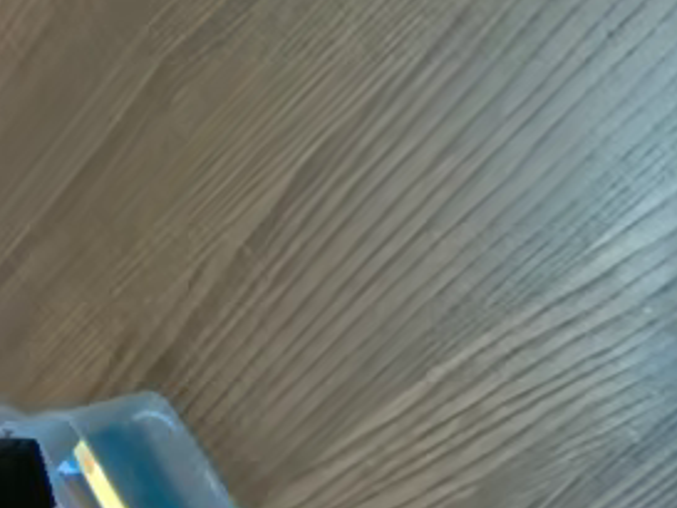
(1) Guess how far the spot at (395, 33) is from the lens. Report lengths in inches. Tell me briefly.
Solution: From the lens, the spot at (395, 33) is about 14.6 in away.
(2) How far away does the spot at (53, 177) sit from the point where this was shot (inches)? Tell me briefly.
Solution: The spot at (53, 177) sits 19.4 in from the camera.
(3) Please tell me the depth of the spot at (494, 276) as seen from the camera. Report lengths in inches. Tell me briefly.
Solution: From where the picture was taken, the spot at (494, 276) is about 14.0 in away.
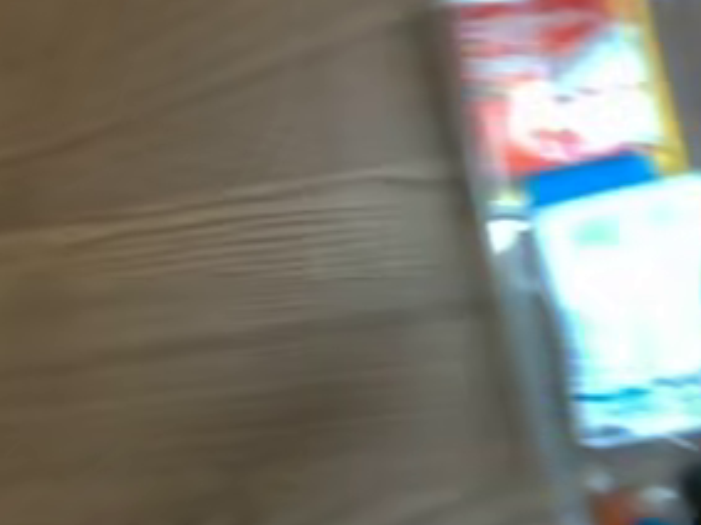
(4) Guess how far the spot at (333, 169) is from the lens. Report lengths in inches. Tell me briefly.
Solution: From the lens, the spot at (333, 169) is about 16.3 in away.
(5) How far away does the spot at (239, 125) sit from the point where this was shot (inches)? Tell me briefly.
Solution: The spot at (239, 125) sits 16.5 in from the camera.
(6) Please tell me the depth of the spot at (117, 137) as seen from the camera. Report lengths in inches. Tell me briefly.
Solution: From where the picture was taken, the spot at (117, 137) is about 16.6 in away.
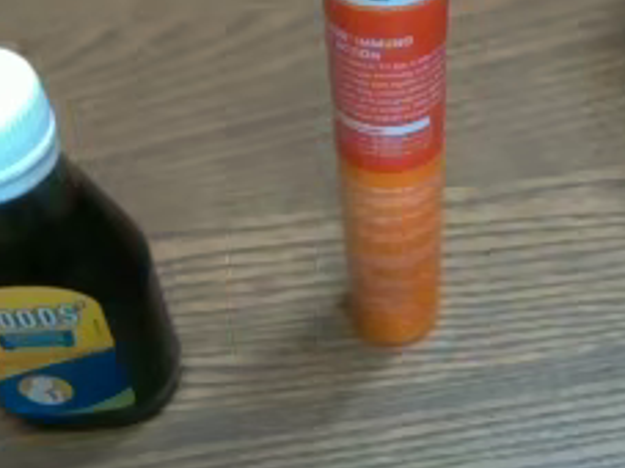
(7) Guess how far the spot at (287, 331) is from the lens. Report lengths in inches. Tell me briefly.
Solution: From the lens, the spot at (287, 331) is about 10.9 in away.
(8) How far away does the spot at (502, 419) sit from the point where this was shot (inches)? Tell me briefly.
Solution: The spot at (502, 419) sits 9.9 in from the camera.
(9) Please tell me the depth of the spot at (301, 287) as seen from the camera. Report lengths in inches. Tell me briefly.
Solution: From where the picture was taken, the spot at (301, 287) is about 11.4 in away.
